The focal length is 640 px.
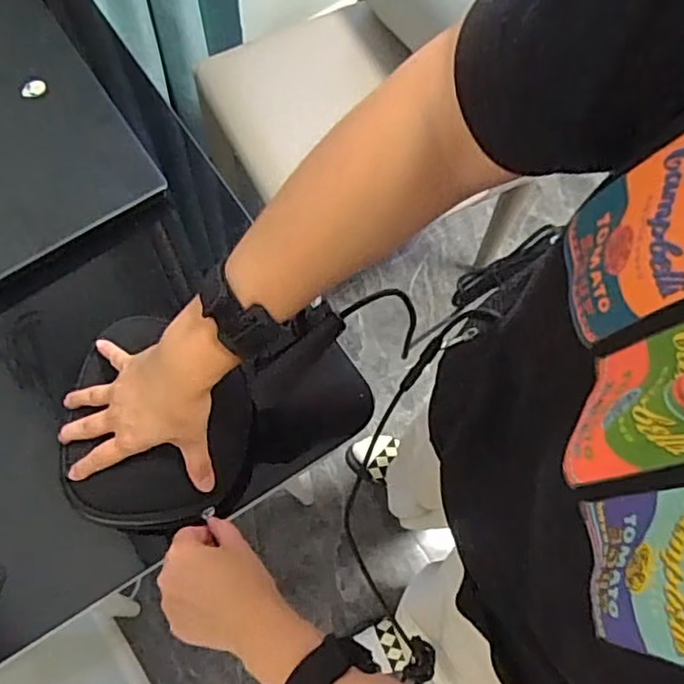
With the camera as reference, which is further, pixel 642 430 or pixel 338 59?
pixel 338 59

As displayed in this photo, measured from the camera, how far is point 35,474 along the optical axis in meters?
0.723

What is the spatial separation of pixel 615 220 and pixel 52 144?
1.941 feet

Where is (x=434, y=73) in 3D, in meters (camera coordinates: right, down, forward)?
(0.040, -0.120, 0.312)

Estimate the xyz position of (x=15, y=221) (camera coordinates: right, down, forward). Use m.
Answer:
(-0.336, -0.123, 0.637)

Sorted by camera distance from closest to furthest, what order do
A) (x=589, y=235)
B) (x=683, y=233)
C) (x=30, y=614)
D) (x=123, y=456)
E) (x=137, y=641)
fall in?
(x=683, y=233)
(x=589, y=235)
(x=123, y=456)
(x=30, y=614)
(x=137, y=641)

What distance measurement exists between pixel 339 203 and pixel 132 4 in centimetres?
102.8

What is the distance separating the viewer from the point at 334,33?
47.52 inches

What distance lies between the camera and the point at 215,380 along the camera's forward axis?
41.9cm

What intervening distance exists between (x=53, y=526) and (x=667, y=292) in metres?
0.723

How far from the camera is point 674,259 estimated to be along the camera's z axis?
0.237 metres

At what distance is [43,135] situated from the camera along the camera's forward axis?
2.208 feet

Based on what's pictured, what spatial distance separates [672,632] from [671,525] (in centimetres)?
3.7

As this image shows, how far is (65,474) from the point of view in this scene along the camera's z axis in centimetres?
49.9

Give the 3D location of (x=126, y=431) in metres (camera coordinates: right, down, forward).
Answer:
(-0.159, 0.067, 0.449)

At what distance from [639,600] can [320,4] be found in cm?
173.5

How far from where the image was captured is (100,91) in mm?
692

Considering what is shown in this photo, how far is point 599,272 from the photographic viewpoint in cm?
28.9

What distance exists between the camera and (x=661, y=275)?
244 millimetres

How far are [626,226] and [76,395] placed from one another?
42.0 centimetres

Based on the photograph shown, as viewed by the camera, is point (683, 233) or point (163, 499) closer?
point (683, 233)

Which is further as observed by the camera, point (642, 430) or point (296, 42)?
point (296, 42)

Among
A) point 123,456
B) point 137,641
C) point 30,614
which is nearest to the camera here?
point 123,456
